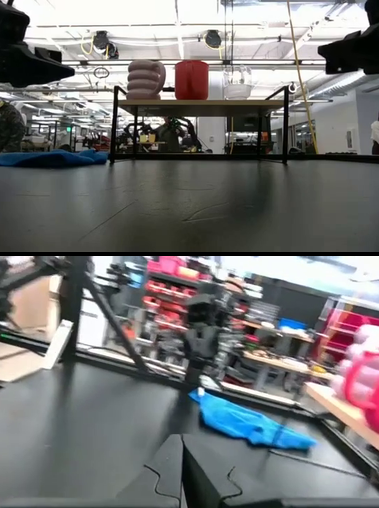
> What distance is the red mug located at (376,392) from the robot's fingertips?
11.2 in
